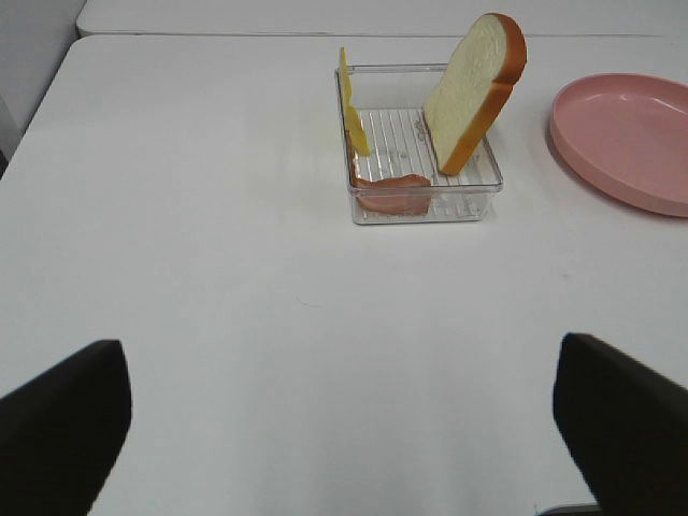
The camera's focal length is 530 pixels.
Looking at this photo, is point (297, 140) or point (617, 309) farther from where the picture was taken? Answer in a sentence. From the camera's viewpoint, the farther of point (297, 140) and point (617, 309) is point (297, 140).
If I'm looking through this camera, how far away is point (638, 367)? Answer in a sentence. The distance from the camera to point (638, 367) comes out to 10 centimetres.
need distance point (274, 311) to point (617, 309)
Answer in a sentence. Point (617, 309) lies at a distance from point (274, 311) of about 27 centimetres.
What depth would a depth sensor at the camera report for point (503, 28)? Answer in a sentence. From the viewpoint of this photo, point (503, 28) is 46 centimetres away.
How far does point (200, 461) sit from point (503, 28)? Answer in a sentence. Point (503, 28) and point (200, 461) are 41 centimetres apart.
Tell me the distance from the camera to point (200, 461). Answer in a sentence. Point (200, 461) lies at roughly 34 centimetres from the camera.
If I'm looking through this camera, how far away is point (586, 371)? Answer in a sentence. Along the camera's viewing axis, point (586, 371) is 11 centimetres out.
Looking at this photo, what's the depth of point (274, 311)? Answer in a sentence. Point (274, 311) appears at a camera distance of 42 centimetres.
